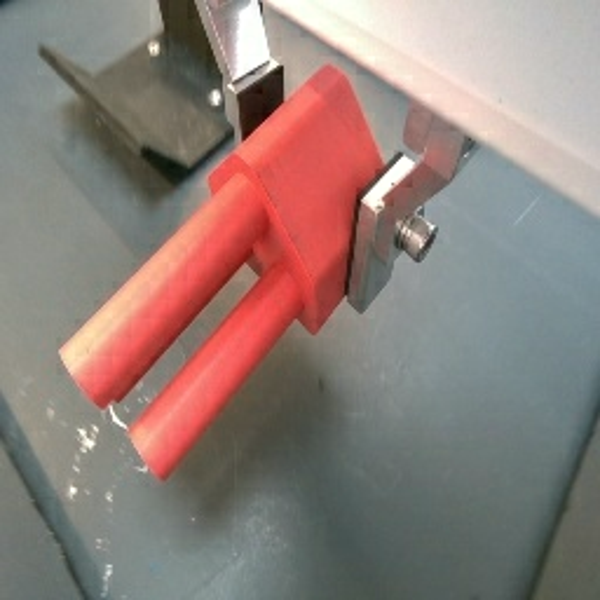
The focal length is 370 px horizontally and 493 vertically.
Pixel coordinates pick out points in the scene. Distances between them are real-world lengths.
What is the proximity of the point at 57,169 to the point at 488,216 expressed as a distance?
0.294 m

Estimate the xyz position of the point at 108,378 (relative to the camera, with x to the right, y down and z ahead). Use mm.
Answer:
(-50, 16, 99)

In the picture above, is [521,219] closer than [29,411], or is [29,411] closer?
[29,411]

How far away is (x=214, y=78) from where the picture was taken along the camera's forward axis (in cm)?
28.3

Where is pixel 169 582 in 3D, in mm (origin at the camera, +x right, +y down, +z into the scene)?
(-52, 89, 152)

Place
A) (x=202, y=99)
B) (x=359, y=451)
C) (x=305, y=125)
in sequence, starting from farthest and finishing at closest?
1. (x=202, y=99)
2. (x=359, y=451)
3. (x=305, y=125)

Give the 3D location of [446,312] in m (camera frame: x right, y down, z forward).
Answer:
(0.086, 0.005, 0.205)

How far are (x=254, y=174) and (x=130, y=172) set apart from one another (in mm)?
178

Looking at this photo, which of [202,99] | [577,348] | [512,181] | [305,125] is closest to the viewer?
[305,125]

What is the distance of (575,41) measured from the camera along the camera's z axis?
0.056 meters

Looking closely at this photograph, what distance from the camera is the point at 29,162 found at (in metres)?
0.258

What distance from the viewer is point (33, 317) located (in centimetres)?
20.5

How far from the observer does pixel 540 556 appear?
0.155 meters

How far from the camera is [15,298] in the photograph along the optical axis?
8.30 inches

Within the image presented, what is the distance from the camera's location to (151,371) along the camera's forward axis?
0.629 feet

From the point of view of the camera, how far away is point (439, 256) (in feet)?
0.727

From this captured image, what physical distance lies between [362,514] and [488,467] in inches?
2.48

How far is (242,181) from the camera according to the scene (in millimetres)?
115

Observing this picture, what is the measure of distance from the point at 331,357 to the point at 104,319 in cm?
12.0

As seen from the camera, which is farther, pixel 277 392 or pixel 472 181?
pixel 472 181

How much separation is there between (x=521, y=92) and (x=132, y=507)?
180 millimetres

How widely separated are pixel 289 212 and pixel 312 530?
10.8cm

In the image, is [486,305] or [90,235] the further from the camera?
[90,235]
